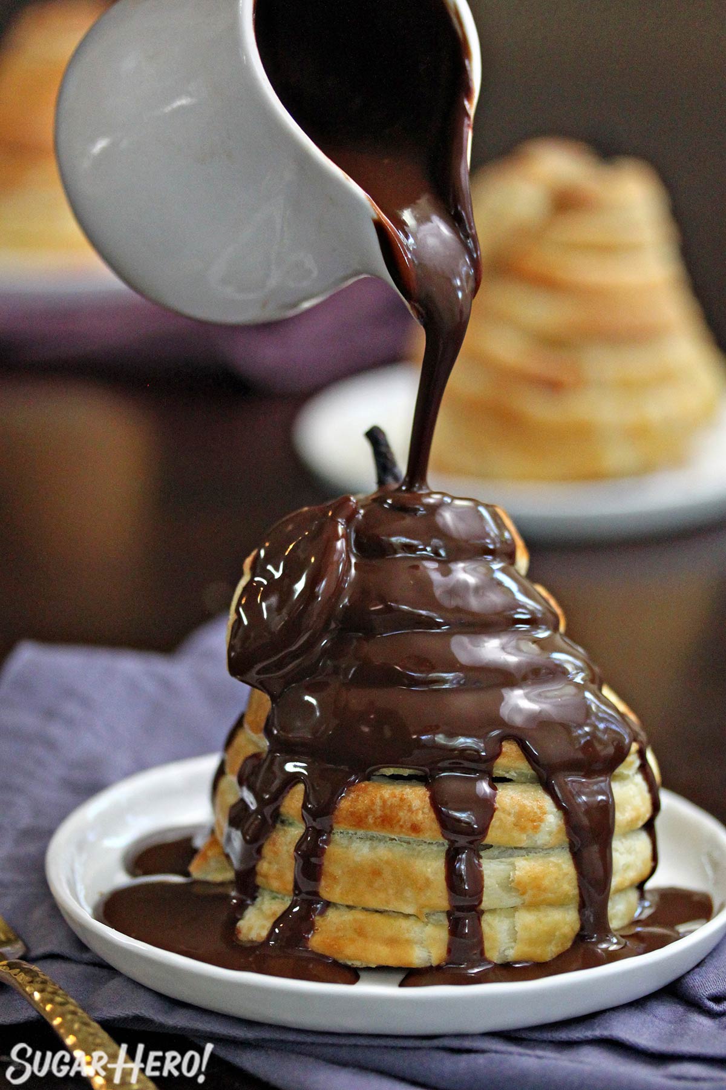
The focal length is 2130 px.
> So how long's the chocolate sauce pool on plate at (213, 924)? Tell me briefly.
It's 0.118 metres long.
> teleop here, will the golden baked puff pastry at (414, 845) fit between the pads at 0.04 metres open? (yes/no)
No
